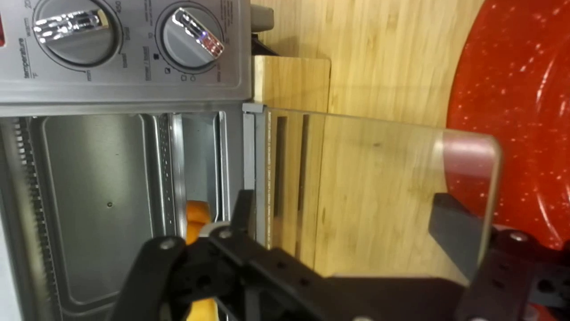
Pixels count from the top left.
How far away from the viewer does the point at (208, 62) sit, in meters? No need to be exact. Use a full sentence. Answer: The camera sees the point at (208, 62) at a depth of 0.22 m.
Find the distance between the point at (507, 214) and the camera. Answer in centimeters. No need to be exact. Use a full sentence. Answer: The point at (507, 214) appears at a camera distance of 16 cm.
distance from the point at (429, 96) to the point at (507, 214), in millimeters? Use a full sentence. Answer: A string stretched from the point at (429, 96) to the point at (507, 214) would measure 78 mm.
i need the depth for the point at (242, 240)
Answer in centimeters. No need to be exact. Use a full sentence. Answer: Seen from the camera, the point at (242, 240) lies at a depth of 11 cm.
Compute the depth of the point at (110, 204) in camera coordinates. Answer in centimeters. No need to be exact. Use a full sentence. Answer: The camera sees the point at (110, 204) at a depth of 42 cm.
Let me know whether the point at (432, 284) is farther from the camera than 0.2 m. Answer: no
